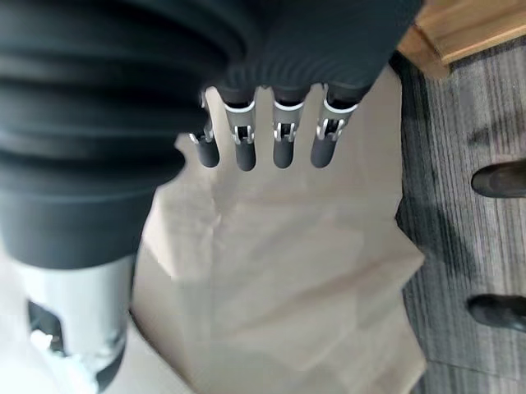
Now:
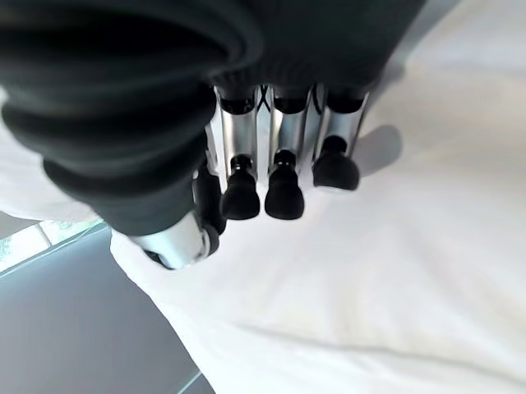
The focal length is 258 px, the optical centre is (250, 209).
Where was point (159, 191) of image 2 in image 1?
on the gripper
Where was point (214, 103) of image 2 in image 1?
on the gripper
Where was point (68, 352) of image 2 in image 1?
out of view
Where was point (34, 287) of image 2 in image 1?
out of view
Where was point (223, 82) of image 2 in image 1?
on the gripper
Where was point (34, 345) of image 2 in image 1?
out of view
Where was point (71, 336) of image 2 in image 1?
out of view
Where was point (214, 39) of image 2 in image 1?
on the gripper
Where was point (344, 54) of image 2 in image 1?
on the gripper
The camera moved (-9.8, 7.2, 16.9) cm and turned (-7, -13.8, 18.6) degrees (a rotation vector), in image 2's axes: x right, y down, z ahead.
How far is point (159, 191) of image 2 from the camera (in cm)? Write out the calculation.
Same point in image 1: it moves with the camera, so can't triangulate
Depth by eye: about 6.4 cm
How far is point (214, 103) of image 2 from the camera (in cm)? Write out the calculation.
Same point in image 1: it moves with the camera, so can't triangulate
Depth by eye: about 6.5 cm
